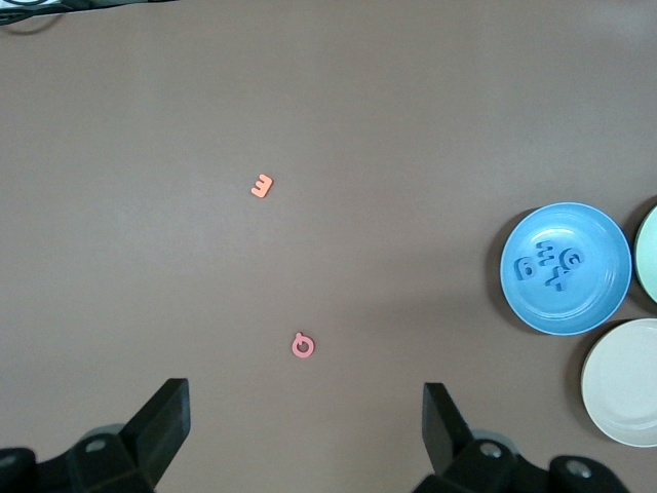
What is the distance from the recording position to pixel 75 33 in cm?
59.6

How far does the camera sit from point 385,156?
602 millimetres

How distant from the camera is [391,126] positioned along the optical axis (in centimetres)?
60.0

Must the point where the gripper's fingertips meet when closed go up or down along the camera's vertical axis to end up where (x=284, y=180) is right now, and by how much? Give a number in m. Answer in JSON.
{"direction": "up", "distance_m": 0.169}

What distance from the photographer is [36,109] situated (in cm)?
60.1

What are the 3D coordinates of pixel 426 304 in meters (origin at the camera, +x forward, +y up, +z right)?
(0.614, -0.082, 0.146)

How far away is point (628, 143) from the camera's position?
1.971ft

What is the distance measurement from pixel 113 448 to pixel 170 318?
54.7 centimetres

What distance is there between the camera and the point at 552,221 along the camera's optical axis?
0.584m

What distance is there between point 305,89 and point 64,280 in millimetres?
476

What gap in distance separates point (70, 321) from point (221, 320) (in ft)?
0.784

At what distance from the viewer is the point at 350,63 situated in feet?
1.959

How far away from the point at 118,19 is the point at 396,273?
1.872 ft

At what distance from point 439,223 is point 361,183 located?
134mm

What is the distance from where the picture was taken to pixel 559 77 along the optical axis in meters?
0.595

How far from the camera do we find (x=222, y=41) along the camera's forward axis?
23.45 inches

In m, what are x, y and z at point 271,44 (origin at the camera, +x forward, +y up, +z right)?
(0.596, 0.311, -0.091)

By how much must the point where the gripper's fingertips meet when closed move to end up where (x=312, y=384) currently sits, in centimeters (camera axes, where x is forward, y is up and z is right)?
(45.4, -14.5, -1.9)

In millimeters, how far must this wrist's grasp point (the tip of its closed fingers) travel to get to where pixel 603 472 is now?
103

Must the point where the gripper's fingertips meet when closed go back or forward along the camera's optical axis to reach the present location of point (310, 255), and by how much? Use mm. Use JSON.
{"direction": "forward", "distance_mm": 445}

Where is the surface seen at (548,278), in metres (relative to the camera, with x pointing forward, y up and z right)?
(0.588, -0.041, 0.323)

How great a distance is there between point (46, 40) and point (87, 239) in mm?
305
